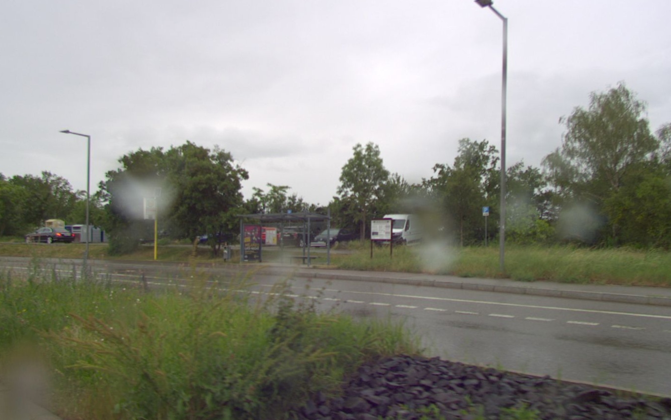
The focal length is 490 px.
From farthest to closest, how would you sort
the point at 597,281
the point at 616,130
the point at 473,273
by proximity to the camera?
the point at 616,130 > the point at 473,273 > the point at 597,281

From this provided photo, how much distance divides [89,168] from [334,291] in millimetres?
26325

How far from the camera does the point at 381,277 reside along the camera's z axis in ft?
56.5

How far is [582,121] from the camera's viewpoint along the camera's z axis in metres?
33.5

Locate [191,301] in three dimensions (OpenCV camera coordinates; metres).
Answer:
(-2.01, 1.24, 6.84)

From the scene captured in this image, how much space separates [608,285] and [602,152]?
79.2ft

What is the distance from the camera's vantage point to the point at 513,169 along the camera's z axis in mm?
58788

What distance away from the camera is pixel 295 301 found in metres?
12.0

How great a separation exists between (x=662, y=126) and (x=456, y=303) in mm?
31835

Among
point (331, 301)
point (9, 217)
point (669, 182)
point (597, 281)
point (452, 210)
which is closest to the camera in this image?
point (331, 301)

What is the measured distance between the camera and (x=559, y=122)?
34.0 m

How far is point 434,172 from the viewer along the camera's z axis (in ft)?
191

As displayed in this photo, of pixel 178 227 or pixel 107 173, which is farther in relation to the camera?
pixel 107 173

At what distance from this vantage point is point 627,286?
12496mm

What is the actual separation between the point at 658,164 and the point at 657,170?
15.0 inches

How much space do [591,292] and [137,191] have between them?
2666 cm

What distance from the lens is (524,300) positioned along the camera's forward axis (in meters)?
11.5

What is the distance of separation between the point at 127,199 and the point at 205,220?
727cm

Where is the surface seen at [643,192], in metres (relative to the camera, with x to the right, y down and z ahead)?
(17.28, -0.92, 27.78)

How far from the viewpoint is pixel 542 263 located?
50.0 feet

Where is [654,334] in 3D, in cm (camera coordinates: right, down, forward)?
(479, 181, 732)

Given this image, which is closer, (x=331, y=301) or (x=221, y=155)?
(x=331, y=301)

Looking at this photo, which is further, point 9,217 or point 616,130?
point 9,217
